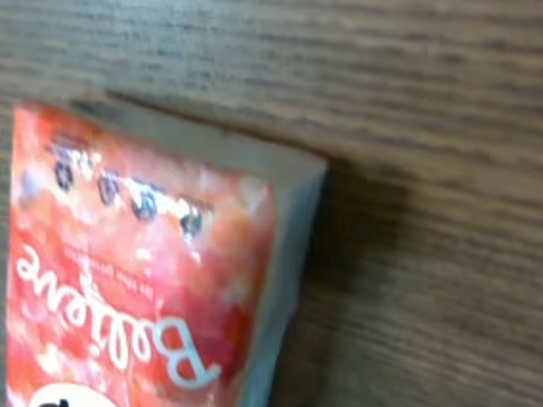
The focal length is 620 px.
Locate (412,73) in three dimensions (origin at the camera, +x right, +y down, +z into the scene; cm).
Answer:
(2.2, -2.1, 10.2)

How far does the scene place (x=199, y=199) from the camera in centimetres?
8.8

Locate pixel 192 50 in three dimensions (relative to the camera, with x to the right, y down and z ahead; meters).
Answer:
(-0.015, -0.029, 0.115)

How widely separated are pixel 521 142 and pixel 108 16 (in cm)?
7.8

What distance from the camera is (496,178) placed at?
4.01 inches

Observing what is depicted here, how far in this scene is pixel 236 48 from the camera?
11.2 cm

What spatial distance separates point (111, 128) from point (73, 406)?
5.2 centimetres

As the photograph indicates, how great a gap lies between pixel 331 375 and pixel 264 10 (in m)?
0.069

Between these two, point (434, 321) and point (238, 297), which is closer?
point (238, 297)

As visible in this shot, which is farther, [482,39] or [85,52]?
[85,52]

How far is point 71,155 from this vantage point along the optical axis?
0.095 metres

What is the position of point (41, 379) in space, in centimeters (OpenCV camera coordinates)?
(-4.4, 3.4, 11.3)

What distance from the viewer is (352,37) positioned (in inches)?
4.11

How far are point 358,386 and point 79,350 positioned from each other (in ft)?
0.173

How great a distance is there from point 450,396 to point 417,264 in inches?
0.97

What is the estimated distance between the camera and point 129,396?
0.102 m

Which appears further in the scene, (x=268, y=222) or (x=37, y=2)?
(x=37, y=2)

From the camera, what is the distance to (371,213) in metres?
0.111

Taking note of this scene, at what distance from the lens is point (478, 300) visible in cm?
10.8

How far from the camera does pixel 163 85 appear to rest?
0.392 feet

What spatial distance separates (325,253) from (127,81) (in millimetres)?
52
